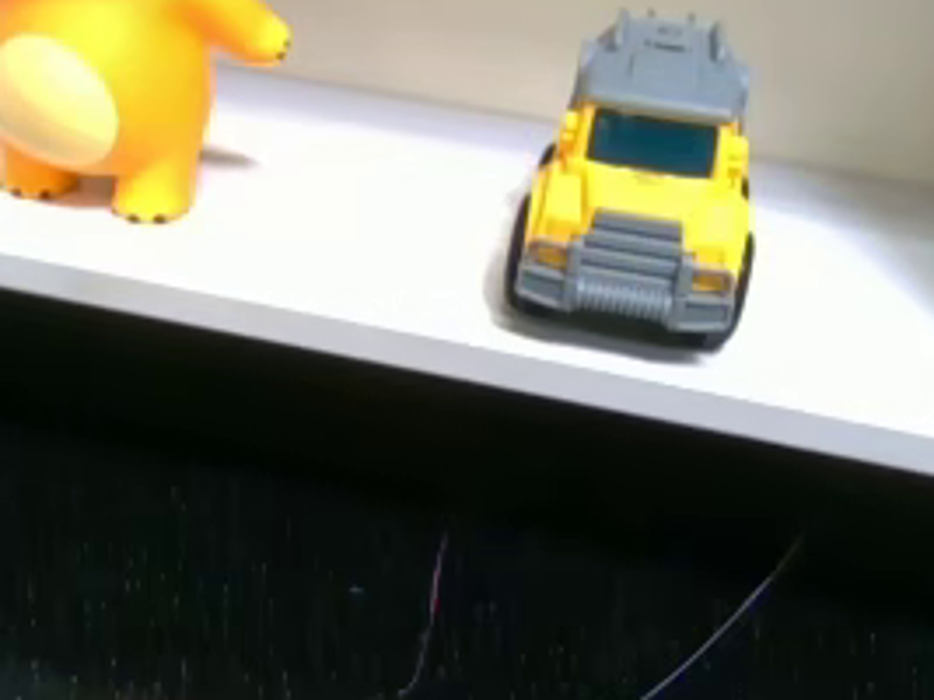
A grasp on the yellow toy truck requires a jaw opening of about 52 mm.
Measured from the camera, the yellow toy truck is 282 mm away.
